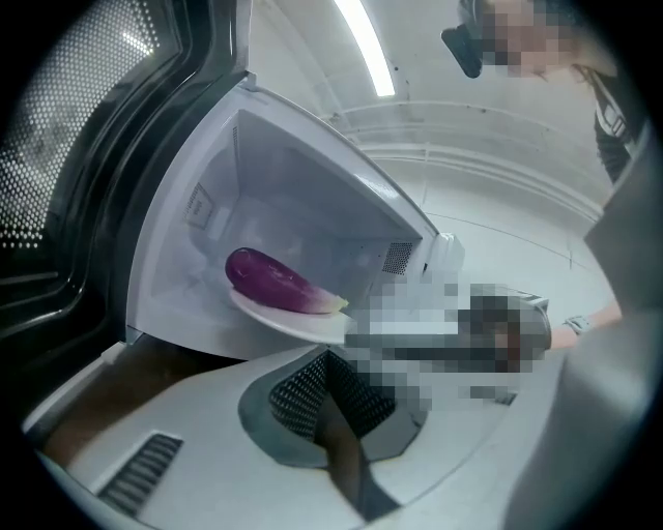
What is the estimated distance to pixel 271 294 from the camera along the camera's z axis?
14.3 centimetres

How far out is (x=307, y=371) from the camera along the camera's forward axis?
75 mm

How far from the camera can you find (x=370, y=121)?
198.9 centimetres

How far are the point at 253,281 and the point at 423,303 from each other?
0.754 ft

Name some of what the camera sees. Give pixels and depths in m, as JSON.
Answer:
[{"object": "eggplant", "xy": [271, 281], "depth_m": 0.142}]

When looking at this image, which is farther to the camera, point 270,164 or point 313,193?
point 313,193

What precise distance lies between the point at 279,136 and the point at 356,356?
190 millimetres

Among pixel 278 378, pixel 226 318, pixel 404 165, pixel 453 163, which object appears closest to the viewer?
pixel 278 378

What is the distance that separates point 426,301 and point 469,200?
2484mm

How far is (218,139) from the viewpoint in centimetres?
9.0

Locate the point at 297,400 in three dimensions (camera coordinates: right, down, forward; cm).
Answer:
(-1.8, 7.3, 6.7)

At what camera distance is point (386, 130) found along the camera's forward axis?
6.394ft

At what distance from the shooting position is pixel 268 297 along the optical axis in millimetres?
142

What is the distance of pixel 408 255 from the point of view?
9.28 inches

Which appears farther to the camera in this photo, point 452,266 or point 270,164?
point 452,266

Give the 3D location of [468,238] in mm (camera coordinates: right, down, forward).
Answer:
(1728, -331, 1585)

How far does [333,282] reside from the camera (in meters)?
0.385

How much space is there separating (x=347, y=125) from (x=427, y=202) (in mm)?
1873
